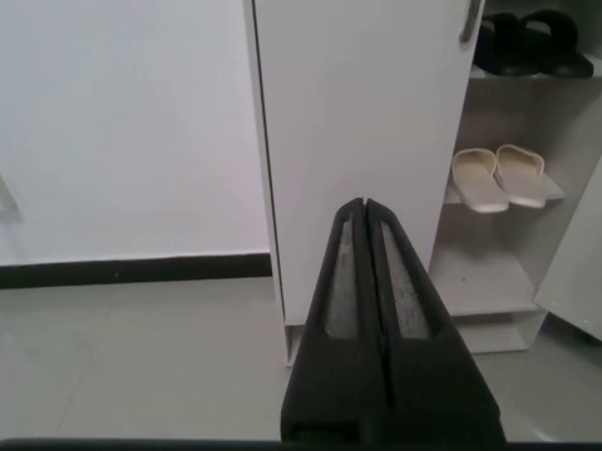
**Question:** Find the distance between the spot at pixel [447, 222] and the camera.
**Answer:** Approx. 76.7 cm.

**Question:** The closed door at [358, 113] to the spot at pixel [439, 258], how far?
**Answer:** Approx. 38.7 cm.

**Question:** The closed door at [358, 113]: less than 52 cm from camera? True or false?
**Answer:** True.

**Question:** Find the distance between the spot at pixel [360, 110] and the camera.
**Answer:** Approx. 41.0 cm.

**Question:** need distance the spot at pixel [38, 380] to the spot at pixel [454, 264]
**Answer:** Approx. 72.0 cm.

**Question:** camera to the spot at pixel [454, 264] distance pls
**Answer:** Approx. 69.2 cm.

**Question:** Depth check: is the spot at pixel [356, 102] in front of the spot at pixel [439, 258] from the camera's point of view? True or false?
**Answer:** True.

